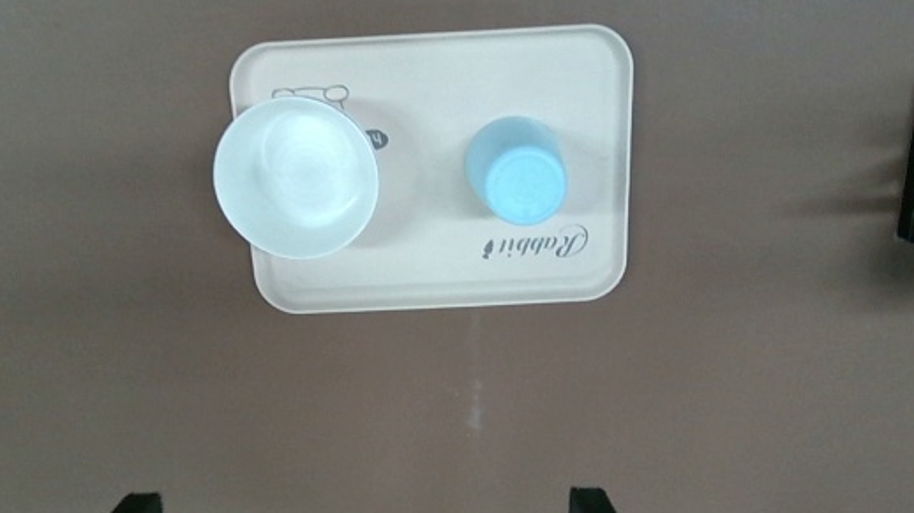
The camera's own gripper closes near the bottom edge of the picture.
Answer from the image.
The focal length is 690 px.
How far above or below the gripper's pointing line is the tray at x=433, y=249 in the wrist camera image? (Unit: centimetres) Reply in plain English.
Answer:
You need 2.2 cm up.
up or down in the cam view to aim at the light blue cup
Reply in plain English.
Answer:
Should be up.
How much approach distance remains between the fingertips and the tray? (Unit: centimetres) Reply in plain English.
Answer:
Estimated 40.7 cm.
